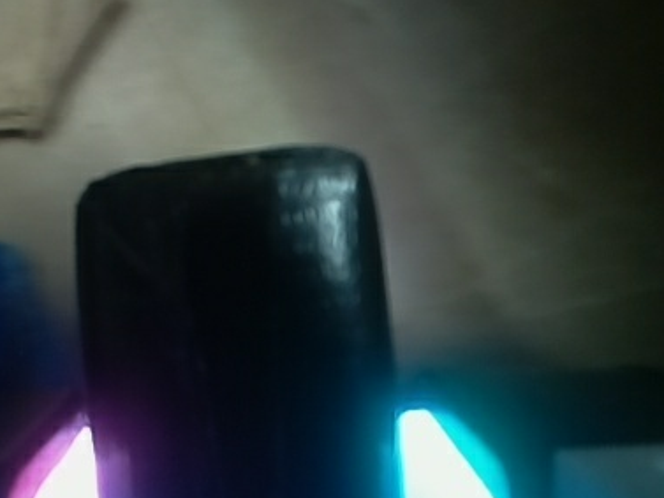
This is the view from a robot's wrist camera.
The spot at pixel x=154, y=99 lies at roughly 7.2 centimetres from the camera.
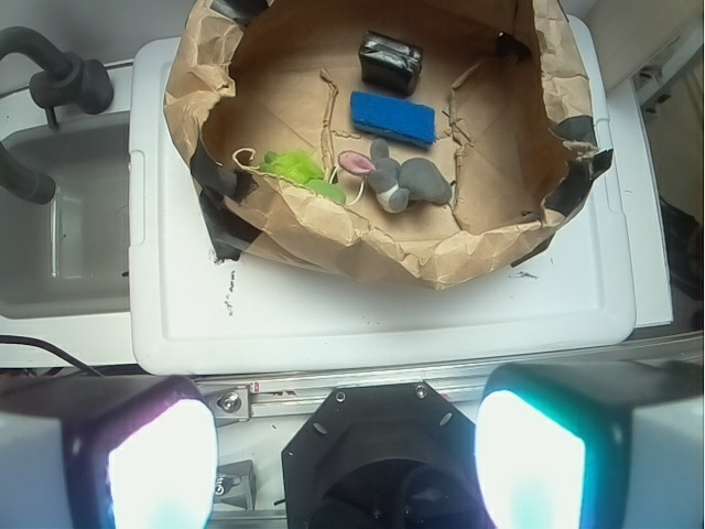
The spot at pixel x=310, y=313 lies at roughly 29.0 centimetres from the camera.
